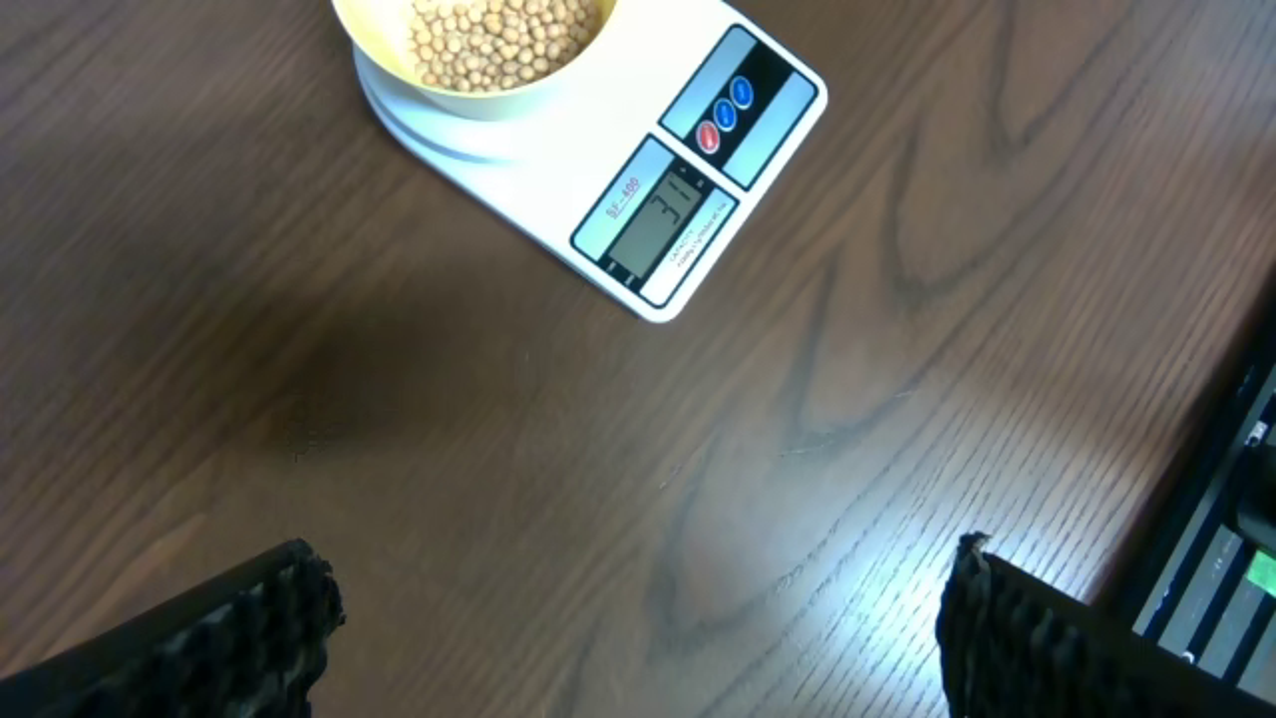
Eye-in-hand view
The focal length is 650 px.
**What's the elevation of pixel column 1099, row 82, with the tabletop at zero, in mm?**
0 millimeters

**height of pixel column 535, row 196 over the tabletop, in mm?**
22 millimeters

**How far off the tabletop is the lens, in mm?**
318 millimeters

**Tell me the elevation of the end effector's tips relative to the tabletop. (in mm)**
220 millimeters

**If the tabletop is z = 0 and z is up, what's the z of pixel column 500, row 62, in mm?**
54 millimeters

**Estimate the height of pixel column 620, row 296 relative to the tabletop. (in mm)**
17 millimeters

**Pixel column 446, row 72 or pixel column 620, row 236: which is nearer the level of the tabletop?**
pixel column 620, row 236

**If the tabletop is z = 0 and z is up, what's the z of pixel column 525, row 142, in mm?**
31 millimeters

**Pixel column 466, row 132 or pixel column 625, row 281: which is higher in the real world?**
pixel column 466, row 132

